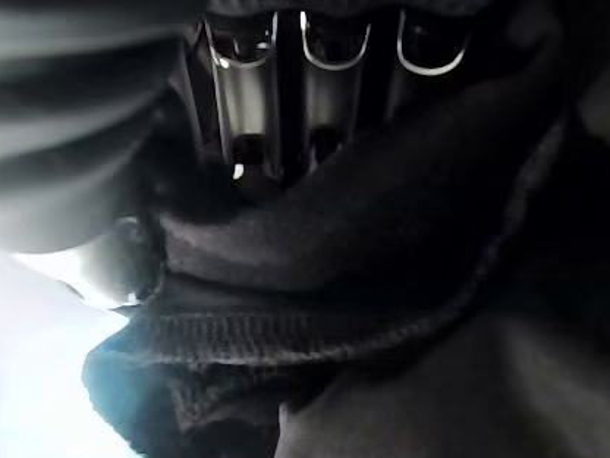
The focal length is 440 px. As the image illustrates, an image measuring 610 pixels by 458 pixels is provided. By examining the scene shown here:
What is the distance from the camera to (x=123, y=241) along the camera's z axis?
9.8 centimetres

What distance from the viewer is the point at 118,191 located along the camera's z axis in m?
0.09

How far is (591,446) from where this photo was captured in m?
0.09

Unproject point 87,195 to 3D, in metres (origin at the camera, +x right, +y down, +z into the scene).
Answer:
(-0.041, -0.006, 0.082)

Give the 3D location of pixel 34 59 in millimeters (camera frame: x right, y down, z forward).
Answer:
(-45, -28, 73)

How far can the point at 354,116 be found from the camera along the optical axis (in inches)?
3.90

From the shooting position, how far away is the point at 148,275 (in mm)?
104

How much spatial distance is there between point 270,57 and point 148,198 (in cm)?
3.9

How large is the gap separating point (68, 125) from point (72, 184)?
0.02 meters

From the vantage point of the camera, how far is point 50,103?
0.196 feet

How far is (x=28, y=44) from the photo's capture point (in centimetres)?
6.9

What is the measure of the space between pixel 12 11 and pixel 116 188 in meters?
0.04

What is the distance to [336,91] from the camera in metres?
0.09

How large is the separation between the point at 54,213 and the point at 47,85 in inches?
1.20

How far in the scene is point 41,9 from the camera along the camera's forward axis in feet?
0.21

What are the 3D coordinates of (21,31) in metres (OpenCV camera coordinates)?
(-0.042, -0.029, 0.066)
